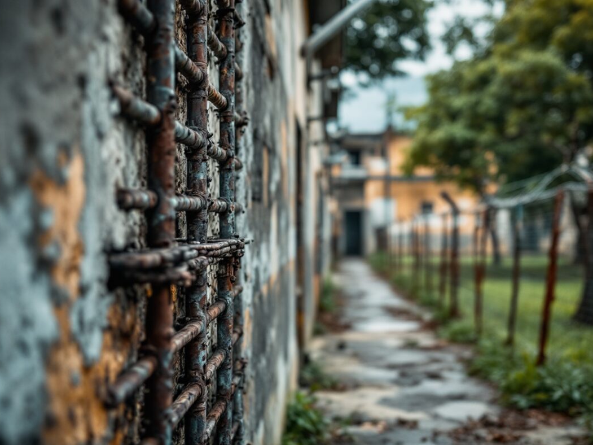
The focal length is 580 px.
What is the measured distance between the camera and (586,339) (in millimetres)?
6620

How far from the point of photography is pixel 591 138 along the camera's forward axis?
10734mm

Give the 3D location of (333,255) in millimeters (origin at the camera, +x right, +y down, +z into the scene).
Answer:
(1663, 1475, 25771)

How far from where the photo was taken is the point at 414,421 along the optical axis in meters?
4.39

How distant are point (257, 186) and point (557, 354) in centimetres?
421

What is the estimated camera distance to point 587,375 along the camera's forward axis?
4.74 metres

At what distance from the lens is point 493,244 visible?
19.5 meters

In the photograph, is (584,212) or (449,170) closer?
(584,212)

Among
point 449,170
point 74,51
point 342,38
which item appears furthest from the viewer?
point 449,170

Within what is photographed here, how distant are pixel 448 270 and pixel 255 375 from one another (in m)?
17.0

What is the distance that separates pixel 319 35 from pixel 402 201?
25.8 meters

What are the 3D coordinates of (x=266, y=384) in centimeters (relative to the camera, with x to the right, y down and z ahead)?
(-16, 85, 301)

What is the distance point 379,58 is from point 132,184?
1294cm

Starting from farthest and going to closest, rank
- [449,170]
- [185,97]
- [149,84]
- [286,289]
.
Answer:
[449,170]
[286,289]
[185,97]
[149,84]

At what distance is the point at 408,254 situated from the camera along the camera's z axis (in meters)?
26.4

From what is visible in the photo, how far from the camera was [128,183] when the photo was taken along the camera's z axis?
1.07 metres

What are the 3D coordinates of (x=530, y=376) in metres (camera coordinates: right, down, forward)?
(2.00, 1.32, 4.95)

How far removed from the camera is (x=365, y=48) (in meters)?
13.2

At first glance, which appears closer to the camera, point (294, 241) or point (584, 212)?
point (294, 241)

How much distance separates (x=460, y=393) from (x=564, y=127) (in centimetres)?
758

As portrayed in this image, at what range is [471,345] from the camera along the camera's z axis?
7201 millimetres

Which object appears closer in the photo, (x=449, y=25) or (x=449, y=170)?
(x=449, y=25)

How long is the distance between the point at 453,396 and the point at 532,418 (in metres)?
0.81
